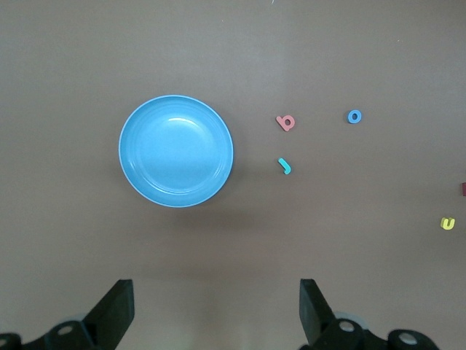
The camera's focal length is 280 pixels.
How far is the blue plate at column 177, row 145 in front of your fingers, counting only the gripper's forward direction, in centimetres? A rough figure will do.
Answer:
Around 35 centimetres to go.
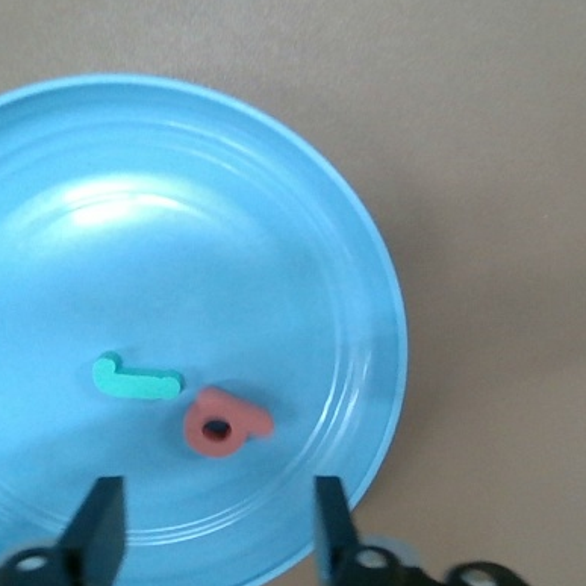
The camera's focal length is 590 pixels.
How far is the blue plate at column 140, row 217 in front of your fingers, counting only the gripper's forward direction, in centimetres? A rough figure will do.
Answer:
Around 6 centimetres to go.
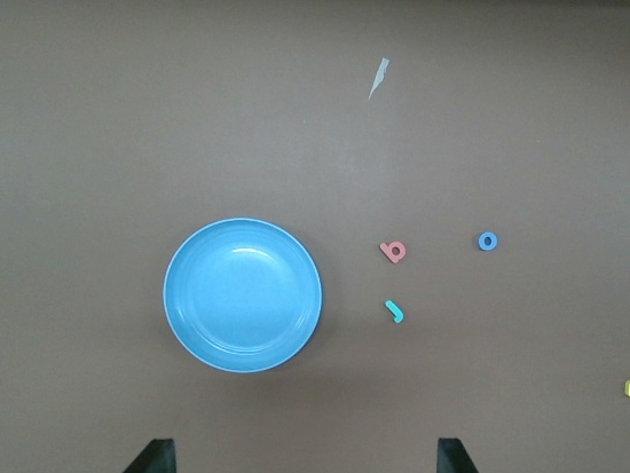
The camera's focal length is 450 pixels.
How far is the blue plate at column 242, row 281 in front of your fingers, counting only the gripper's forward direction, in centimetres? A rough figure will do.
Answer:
Around 42 centimetres to go.
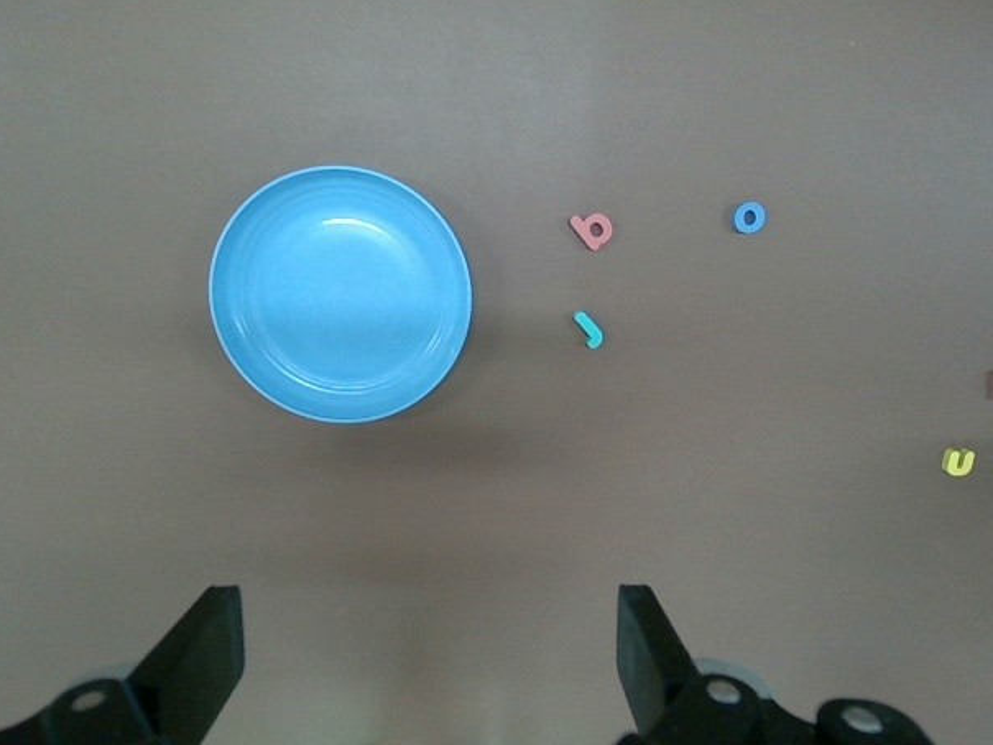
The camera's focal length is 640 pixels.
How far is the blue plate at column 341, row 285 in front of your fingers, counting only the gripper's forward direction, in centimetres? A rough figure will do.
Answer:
Around 35 centimetres to go.
